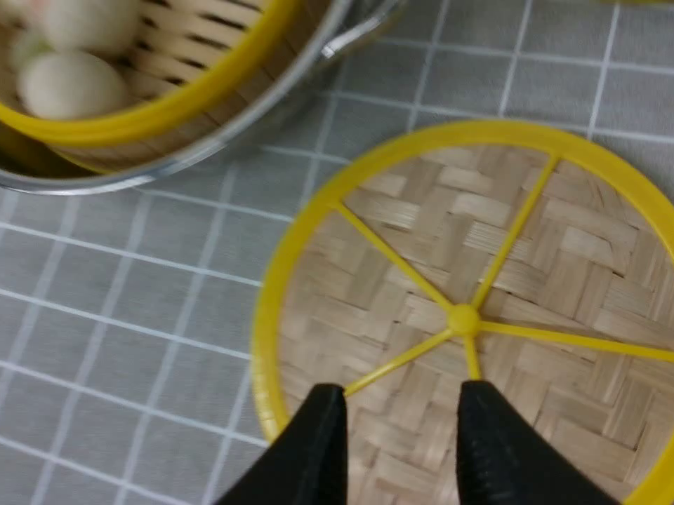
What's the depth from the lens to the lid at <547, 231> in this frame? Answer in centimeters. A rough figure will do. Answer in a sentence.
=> The distance between the camera and the lid at <547, 231> comes out to 30 cm.
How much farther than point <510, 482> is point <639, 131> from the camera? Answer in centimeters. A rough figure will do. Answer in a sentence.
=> Seen from the camera, point <639, 131> lies further off than point <510, 482> by about 25 cm.
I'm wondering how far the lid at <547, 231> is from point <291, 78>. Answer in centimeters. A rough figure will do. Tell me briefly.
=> Straight-line distance, point <291, 78> to the lid at <547, 231>: 14 cm.
